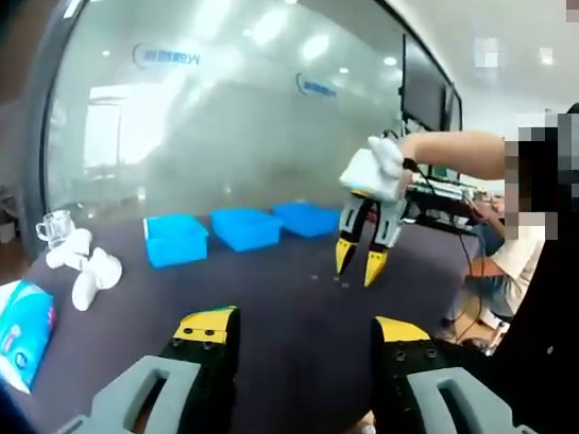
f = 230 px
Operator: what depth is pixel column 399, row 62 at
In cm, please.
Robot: I'd say 124 cm.
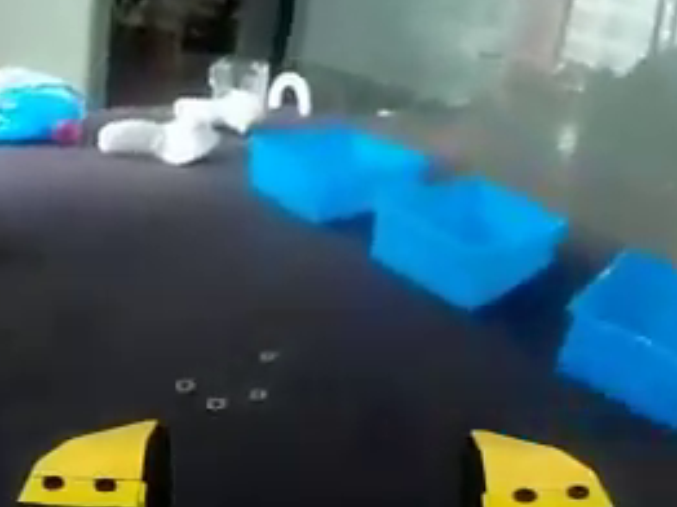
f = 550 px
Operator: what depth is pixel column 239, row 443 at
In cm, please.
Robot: I'd say 25 cm.
